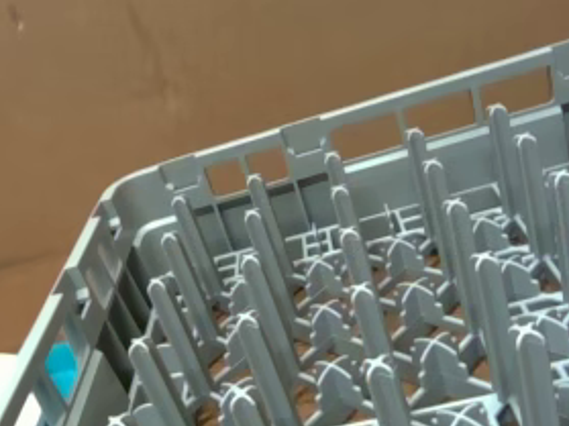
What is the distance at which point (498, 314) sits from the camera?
295 millimetres

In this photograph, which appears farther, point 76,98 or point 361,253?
point 76,98

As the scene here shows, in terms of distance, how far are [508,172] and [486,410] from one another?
0.185m

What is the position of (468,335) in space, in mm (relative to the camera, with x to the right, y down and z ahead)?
(98, 66, 366)

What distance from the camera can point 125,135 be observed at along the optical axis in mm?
613

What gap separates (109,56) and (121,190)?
16.0cm

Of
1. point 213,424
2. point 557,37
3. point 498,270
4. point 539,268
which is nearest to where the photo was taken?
point 498,270

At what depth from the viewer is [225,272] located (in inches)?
19.59

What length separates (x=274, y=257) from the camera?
417mm

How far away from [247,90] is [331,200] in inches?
6.03

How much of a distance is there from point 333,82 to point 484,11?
131 millimetres

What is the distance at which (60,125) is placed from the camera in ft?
2.000

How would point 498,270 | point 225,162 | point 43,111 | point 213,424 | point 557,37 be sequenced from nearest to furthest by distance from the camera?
1. point 498,270
2. point 213,424
3. point 225,162
4. point 557,37
5. point 43,111

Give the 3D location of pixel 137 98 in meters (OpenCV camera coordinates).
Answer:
(-0.134, -0.104, 0.595)

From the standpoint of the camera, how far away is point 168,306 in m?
0.369

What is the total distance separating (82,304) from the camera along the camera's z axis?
37.8 cm

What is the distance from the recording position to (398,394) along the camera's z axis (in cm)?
23.9

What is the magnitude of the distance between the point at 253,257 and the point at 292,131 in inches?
5.10

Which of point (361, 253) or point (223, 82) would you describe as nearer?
point (361, 253)

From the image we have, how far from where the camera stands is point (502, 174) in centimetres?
44.7

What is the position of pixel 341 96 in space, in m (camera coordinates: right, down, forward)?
(0.048, -0.101, 0.586)

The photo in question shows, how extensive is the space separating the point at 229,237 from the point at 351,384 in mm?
203
